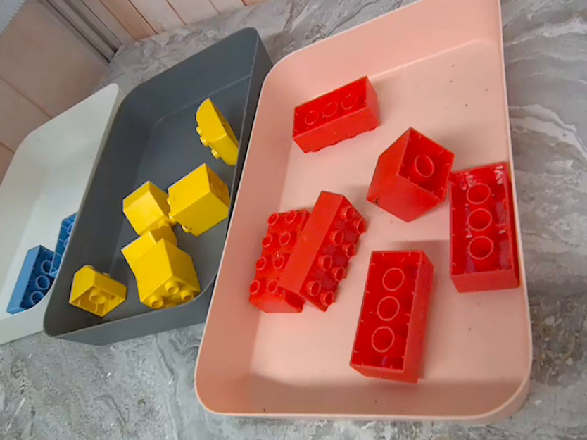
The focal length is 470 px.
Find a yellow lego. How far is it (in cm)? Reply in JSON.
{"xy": [201, 198], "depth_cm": 36.9}
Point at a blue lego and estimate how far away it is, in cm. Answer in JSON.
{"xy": [41, 260], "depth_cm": 46.8}
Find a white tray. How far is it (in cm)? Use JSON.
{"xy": [46, 177], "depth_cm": 61.1}
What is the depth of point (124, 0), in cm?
68.2
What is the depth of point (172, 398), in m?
0.333
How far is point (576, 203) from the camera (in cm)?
25.5
